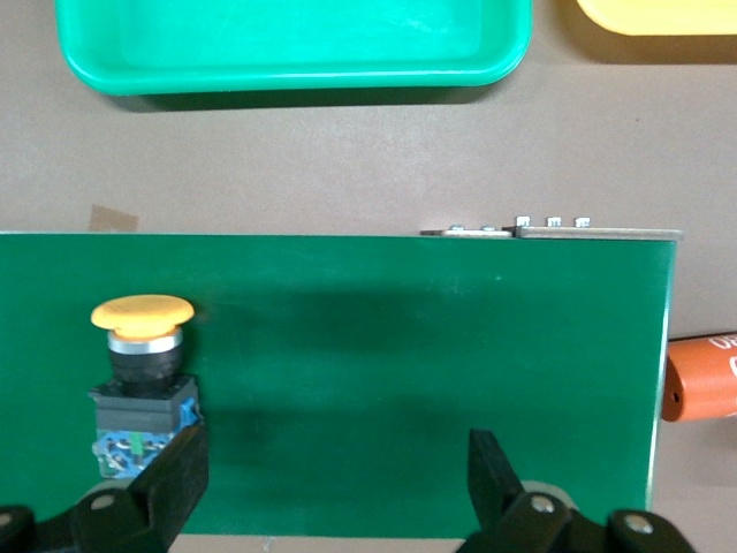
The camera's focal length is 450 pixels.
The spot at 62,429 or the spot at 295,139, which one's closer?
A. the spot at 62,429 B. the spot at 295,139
A. the spot at 62,429
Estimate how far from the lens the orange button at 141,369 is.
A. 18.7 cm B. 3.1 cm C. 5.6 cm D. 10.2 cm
A. 18.7 cm
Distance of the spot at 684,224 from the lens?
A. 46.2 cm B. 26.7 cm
B. 26.7 cm
